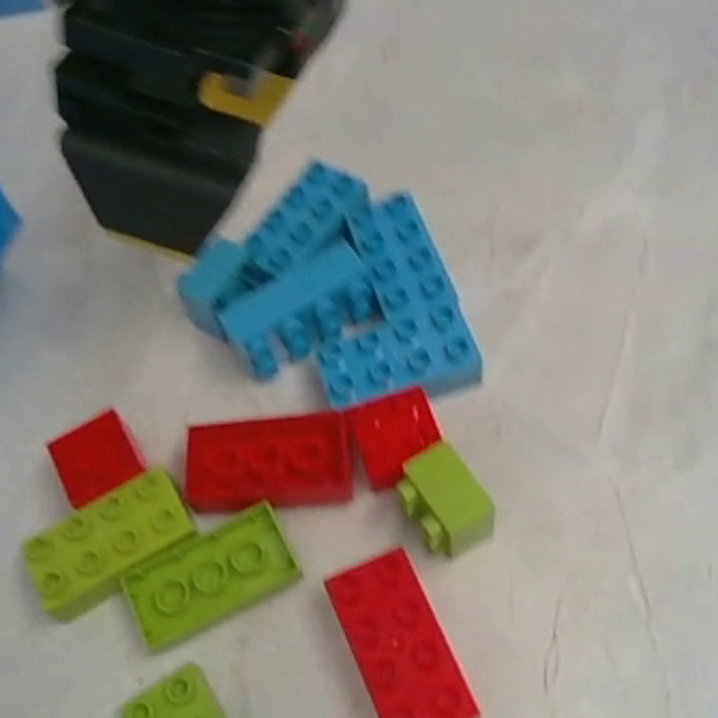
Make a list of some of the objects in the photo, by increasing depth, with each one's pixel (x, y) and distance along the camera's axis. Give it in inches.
green toy brick: [438, 491]; 11.8 in
green toy brick: [80, 562]; 12.5 in
green toy brick: [202, 581]; 12.7 in
red toy brick: [305, 459]; 12.8 in
red toy brick: [389, 429]; 12.9 in
red toy brick: [95, 459]; 13.4 in
blue toy brick: [436, 350]; 13.4 in
blue toy brick: [305, 307]; 13.6 in
blue toy brick: [406, 264]; 14.3 in
blue toy brick: [313, 213]; 15.1 in

